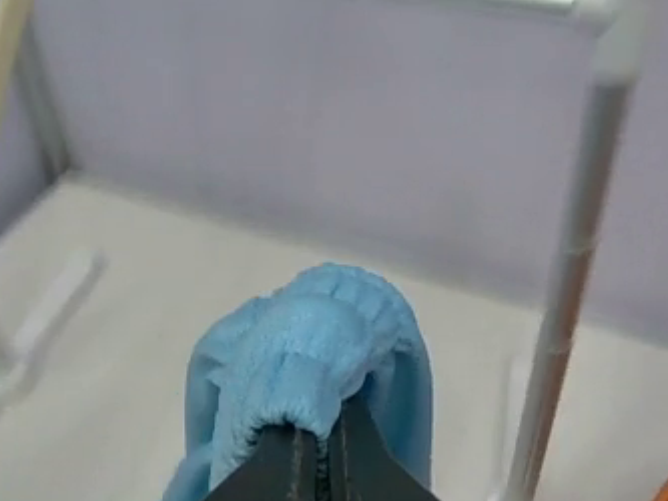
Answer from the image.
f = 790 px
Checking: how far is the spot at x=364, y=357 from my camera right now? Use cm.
13.4 cm.
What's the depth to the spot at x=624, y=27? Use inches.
14.1 in.
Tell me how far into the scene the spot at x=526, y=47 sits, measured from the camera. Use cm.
71.1 cm.
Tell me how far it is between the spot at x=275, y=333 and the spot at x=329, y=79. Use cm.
70.0 cm.
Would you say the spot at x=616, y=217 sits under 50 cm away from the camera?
No.
